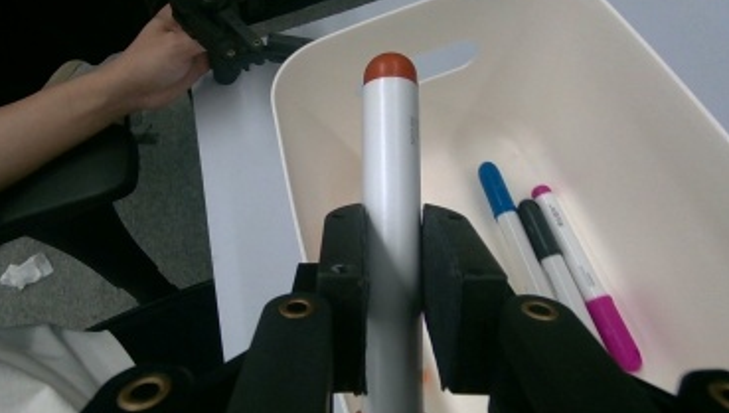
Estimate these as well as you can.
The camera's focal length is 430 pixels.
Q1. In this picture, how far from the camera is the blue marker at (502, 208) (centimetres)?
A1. 31.5cm

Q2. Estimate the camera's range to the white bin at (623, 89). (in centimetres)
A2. 23.4cm

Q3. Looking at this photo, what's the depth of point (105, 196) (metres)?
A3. 0.381m

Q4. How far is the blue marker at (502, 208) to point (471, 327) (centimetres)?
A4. 25.5cm

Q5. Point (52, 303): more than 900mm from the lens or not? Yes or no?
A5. yes

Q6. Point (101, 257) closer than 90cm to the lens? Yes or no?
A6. yes

